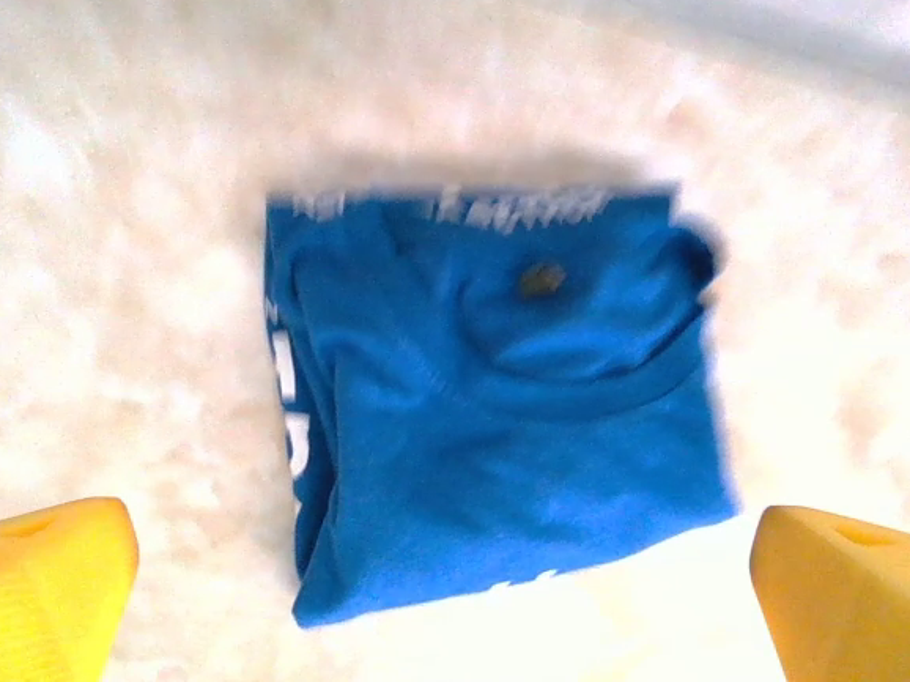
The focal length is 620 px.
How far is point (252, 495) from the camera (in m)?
0.267
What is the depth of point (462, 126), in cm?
31.8
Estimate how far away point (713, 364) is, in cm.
33.1
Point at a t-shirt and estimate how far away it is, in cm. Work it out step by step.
Pixel: (488, 355)
Edges: (285, 413), (704, 378)
Size in pixels = √((704 - 285)² + (413 - 378)²) = 420 px
Actual size ≈ 18.0 cm
Depth = focal length × actual size / size in pixels = 620 × 18.0 / 420 = 26.6 cm
